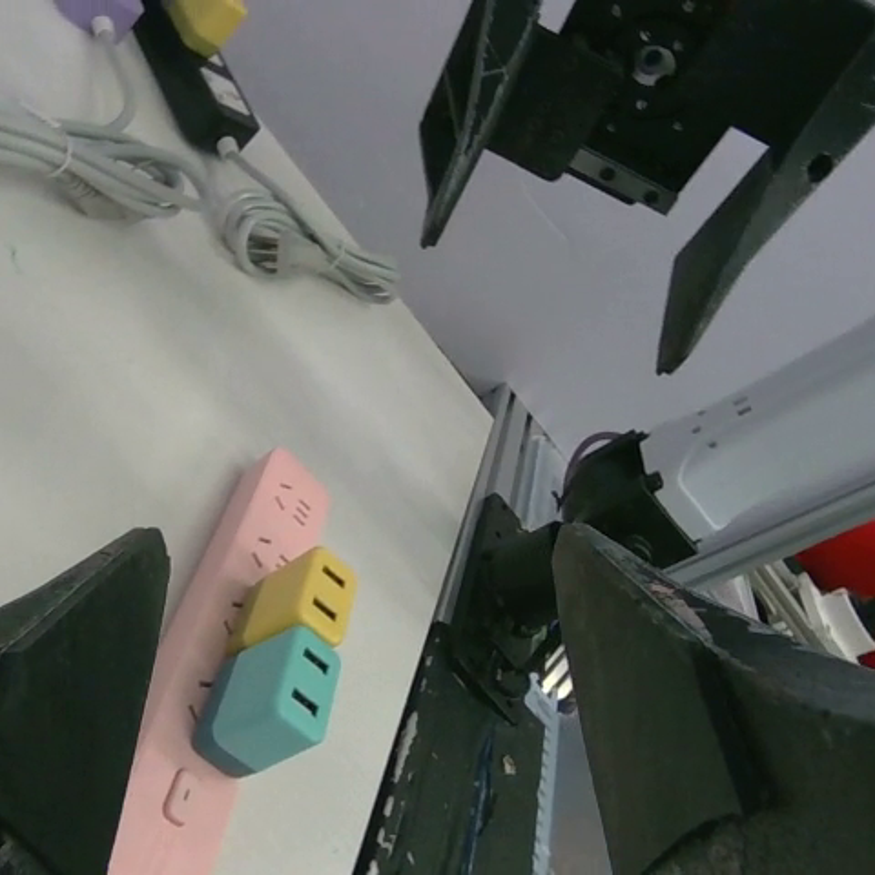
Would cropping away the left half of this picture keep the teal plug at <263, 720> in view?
No
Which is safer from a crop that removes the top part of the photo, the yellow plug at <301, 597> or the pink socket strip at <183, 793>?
The pink socket strip
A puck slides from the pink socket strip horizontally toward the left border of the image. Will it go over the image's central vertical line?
No
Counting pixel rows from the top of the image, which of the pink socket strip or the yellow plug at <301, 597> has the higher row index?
The pink socket strip
